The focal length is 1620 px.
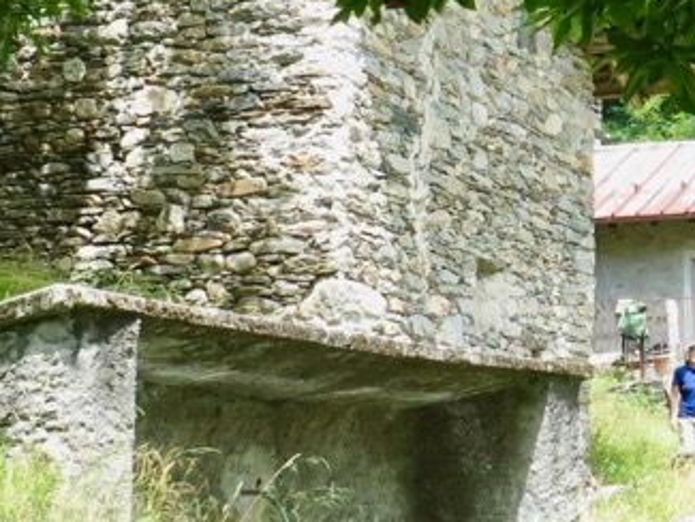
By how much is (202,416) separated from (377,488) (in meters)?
1.17

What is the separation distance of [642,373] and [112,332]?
18.3 meters

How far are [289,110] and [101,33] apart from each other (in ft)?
5.43

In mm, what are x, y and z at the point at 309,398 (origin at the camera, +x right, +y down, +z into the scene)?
(-169, 608, 7139)

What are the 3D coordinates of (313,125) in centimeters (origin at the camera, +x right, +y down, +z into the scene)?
(-23, -92, 1105)

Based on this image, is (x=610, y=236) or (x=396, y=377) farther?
(x=610, y=236)

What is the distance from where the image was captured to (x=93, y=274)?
11396mm

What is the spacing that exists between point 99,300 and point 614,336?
20545mm

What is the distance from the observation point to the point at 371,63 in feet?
36.7

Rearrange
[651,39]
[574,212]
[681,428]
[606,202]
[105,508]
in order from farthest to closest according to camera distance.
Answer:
1. [606,202]
2. [681,428]
3. [574,212]
4. [105,508]
5. [651,39]

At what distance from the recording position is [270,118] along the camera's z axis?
11.2 meters

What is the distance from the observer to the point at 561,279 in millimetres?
13883

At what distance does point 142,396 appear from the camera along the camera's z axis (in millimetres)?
6343

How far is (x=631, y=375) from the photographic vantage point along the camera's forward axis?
76.9 ft

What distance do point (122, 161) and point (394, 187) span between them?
1937mm

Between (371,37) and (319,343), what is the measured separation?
5.27m

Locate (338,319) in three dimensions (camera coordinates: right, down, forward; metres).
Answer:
(-0.06, 0.39, 10.74)

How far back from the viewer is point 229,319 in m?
5.82

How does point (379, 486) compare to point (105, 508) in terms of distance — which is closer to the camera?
point (105, 508)

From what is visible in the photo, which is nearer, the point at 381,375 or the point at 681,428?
the point at 381,375

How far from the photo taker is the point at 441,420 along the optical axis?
25.4ft

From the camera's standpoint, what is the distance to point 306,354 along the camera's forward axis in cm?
634

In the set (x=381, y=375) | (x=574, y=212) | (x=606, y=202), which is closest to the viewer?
(x=381, y=375)
